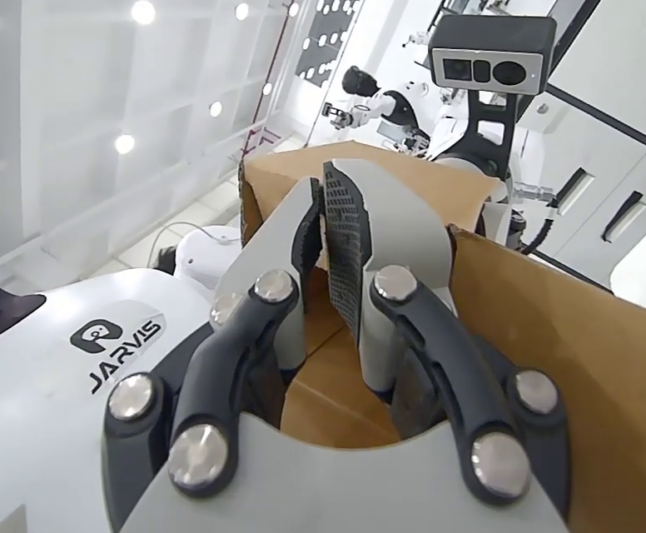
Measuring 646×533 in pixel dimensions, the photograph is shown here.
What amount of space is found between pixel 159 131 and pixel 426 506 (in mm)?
5709

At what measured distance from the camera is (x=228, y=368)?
0.077 m

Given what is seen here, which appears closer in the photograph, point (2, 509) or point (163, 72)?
point (2, 509)

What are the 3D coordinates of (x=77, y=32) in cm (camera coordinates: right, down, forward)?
(-232.3, -215.3, 355.8)

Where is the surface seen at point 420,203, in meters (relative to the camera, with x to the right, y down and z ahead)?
(0.025, -0.015, 0.102)

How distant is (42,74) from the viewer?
3.522 metres

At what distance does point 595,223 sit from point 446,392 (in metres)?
1.088

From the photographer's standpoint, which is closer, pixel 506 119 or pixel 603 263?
pixel 506 119

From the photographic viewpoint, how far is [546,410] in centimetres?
7.1

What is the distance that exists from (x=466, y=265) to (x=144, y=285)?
1.224 ft

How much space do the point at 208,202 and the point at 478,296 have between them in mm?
6762

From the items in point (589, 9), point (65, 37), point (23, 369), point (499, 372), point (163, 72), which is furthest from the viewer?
point (163, 72)

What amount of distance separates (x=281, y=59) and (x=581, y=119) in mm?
6613

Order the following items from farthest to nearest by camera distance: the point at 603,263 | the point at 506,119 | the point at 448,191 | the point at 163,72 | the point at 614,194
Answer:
1. the point at 163,72
2. the point at 603,263
3. the point at 614,194
4. the point at 506,119
5. the point at 448,191

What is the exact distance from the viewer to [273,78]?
21.698ft

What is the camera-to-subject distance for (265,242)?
0.105 m

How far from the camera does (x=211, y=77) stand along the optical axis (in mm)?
5323

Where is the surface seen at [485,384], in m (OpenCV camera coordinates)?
(0.027, 0.020, 0.070)

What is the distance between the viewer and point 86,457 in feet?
0.973

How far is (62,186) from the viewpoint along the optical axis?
4.359m

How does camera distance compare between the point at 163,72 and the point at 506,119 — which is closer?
the point at 506,119

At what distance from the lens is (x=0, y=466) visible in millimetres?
284

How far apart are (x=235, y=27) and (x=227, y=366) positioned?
6.167 m
